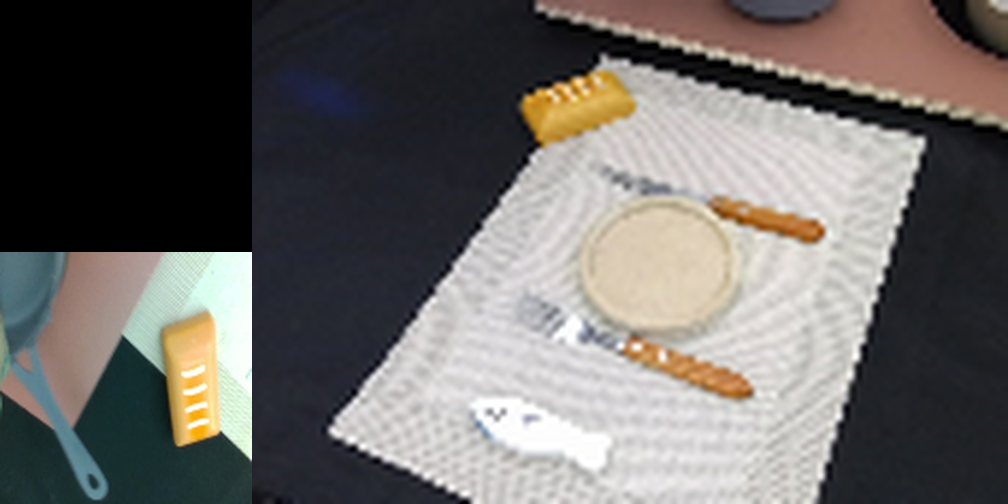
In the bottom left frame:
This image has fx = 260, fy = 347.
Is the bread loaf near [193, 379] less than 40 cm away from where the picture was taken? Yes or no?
Yes

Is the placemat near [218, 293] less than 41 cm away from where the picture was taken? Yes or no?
Yes

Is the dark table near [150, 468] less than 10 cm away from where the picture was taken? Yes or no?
No

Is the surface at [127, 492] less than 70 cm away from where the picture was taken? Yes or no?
Yes

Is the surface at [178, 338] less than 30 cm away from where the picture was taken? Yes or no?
Yes

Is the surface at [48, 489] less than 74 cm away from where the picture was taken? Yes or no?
Yes

